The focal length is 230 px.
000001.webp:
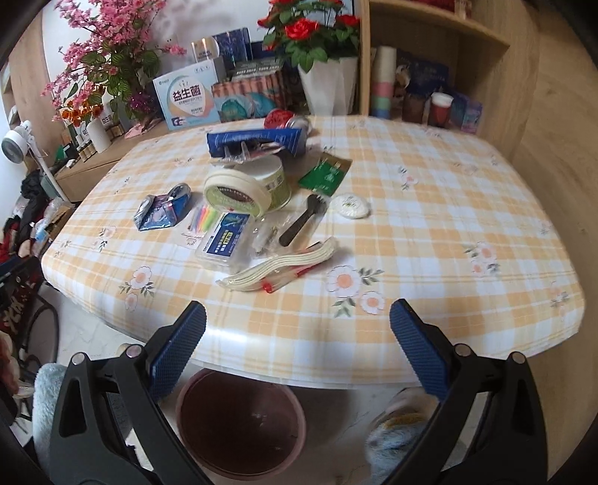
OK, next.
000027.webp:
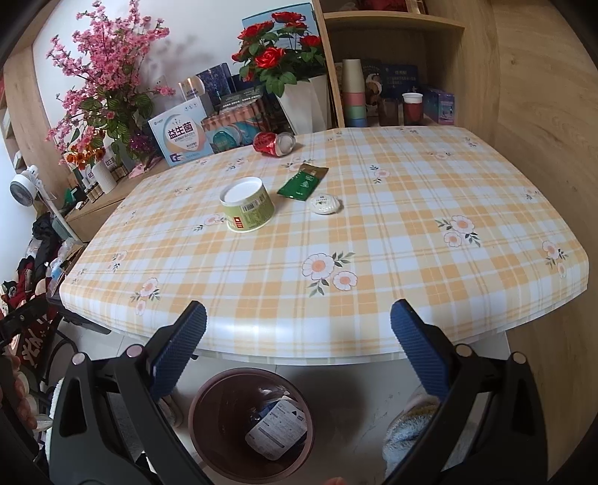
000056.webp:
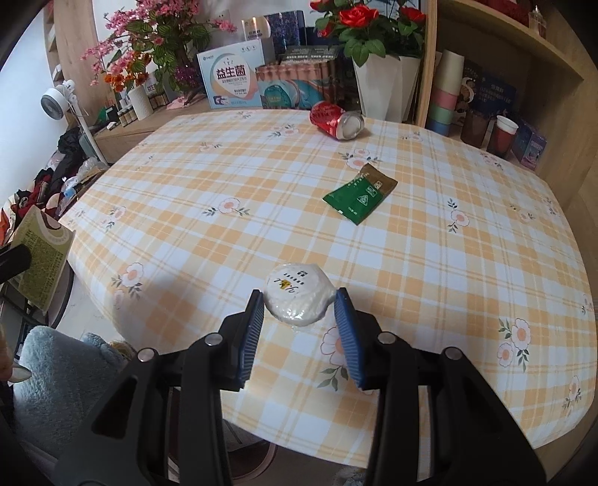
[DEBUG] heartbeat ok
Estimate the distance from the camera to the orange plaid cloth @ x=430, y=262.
approximately 22.5 centimetres
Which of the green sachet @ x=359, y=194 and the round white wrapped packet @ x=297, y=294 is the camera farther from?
the green sachet
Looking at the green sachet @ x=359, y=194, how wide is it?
approximately 4.8 centimetres
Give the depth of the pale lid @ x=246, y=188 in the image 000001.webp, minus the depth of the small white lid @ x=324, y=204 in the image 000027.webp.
-8.9 centimetres
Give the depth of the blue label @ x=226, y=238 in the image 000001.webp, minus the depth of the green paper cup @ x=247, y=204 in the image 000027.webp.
-6.5 centimetres
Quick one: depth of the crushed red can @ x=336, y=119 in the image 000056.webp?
approximately 35.7 centimetres
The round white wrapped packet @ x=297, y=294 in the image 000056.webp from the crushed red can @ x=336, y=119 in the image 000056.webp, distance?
approximately 34.1 centimetres
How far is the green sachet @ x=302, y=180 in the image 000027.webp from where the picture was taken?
approximately 39.7 centimetres
